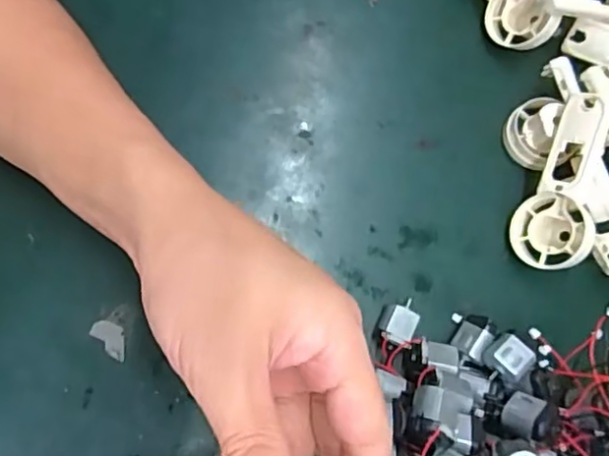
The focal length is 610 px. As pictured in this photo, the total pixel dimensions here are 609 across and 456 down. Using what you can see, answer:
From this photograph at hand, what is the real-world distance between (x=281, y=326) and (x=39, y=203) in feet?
0.579

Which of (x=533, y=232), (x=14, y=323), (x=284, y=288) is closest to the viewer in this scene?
(x=284, y=288)

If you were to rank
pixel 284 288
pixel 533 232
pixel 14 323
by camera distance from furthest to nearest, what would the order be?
pixel 533 232, pixel 14 323, pixel 284 288

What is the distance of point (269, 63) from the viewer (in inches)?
14.21

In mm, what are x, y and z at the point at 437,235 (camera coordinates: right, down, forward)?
(74, 4, 351)

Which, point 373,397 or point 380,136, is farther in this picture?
point 380,136

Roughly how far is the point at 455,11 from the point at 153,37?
7.21 inches

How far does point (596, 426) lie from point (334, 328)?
16.8cm

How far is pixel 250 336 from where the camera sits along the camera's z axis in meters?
0.201

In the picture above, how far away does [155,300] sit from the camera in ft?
0.694

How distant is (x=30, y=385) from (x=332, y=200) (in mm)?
186

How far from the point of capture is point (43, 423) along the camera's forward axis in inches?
11.76

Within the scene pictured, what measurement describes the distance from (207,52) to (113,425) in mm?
214

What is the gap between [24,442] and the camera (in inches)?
11.66

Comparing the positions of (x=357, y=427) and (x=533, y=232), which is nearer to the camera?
(x=357, y=427)

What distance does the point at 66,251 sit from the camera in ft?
1.039

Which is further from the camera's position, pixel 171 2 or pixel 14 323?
pixel 171 2

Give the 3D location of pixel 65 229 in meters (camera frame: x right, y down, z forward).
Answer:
(-0.127, 0.001, 0.318)

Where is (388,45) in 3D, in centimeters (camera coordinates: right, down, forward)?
(5.0, -11.0, 37.1)

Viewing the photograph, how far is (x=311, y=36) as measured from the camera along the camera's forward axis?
368 mm

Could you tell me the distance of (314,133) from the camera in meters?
0.353

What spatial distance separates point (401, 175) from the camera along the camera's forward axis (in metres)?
0.354
